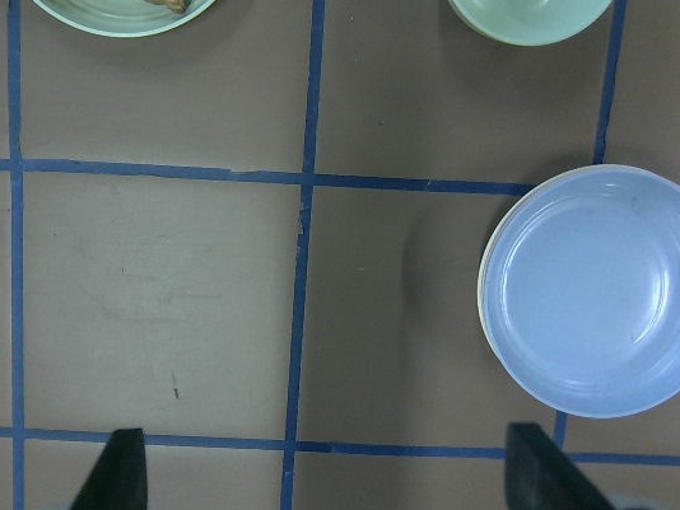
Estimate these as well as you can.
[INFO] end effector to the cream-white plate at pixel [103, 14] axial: 32.8 cm.
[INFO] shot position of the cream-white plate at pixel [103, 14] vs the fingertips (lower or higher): Higher.
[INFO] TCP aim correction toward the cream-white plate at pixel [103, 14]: 14.9 cm left and 19.3 cm up.
